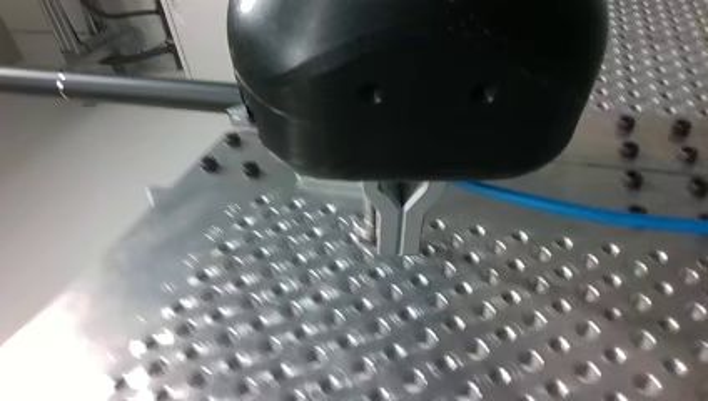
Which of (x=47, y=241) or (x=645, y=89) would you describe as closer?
(x=645, y=89)

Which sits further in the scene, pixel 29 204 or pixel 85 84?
pixel 29 204

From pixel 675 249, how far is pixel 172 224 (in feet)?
0.827

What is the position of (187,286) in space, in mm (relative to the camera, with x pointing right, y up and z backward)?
(-81, -36, -243)

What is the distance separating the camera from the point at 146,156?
5.521 ft

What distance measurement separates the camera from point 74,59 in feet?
6.220

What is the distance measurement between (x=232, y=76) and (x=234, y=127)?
1546mm

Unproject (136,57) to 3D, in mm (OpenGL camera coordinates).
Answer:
(-899, 623, -2065)

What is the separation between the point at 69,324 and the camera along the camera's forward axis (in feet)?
0.756

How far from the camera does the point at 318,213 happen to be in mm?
277

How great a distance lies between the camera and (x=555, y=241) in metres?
0.244

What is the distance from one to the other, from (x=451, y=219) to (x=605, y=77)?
0.623 ft

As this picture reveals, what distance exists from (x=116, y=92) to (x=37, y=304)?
38.05 inches

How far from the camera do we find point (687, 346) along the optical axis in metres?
0.194

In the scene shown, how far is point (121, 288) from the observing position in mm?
246

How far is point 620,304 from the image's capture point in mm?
212

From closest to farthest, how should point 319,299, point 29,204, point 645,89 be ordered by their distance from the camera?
point 319,299 → point 645,89 → point 29,204
